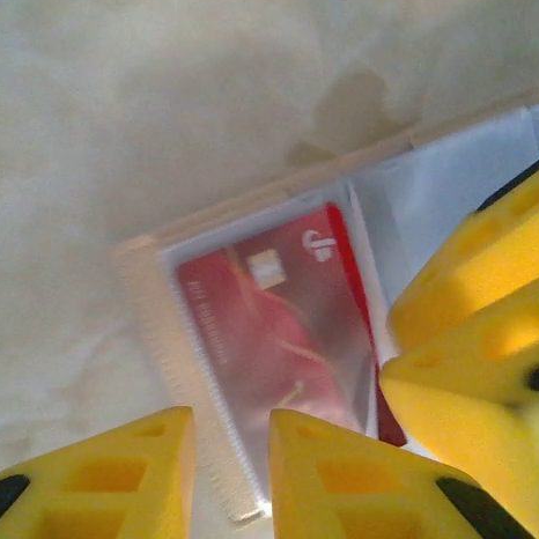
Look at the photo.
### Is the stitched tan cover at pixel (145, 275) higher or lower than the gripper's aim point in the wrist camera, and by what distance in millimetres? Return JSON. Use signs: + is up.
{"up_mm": 5}

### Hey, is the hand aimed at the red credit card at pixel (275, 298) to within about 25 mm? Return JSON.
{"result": true}

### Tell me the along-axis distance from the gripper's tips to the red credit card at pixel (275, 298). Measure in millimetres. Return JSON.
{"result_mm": 57}

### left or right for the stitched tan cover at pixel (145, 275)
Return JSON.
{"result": "left"}

